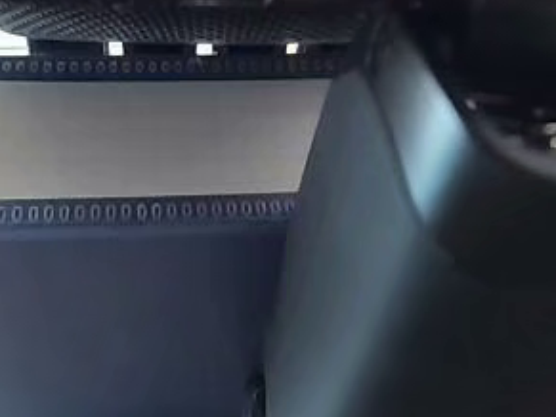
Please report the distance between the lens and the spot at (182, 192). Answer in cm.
7.2 centimetres.

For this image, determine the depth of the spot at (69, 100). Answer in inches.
2.9 inches.

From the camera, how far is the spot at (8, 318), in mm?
80 millimetres.

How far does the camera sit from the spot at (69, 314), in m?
0.081 metres.

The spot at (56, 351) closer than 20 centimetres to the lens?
Yes.

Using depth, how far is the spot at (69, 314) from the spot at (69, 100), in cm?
3.1 centimetres.

